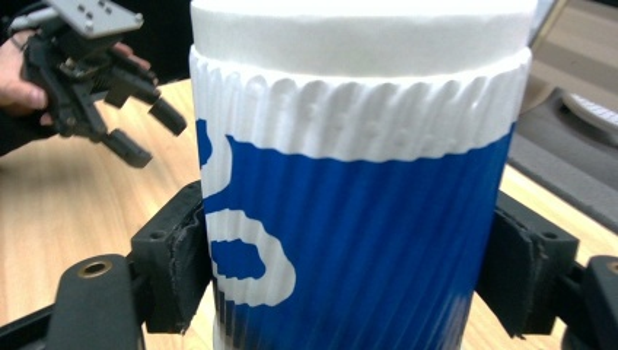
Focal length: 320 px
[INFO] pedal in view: N.
[INFO] depth offset the point at 175,139 relative to the cup at 357,219: 400mm.
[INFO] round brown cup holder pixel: Not found.
